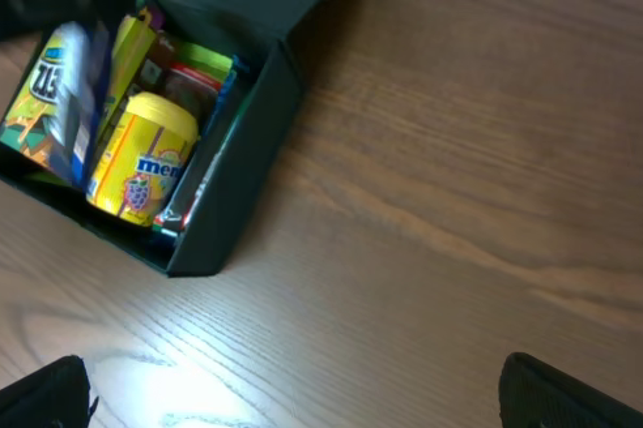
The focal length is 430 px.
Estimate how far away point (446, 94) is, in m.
0.33
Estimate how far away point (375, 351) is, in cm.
32.7
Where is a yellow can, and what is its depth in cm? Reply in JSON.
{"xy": [141, 163], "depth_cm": 30.6}
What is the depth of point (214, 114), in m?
0.32
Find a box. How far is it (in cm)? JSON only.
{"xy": [243, 28], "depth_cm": 30.0}
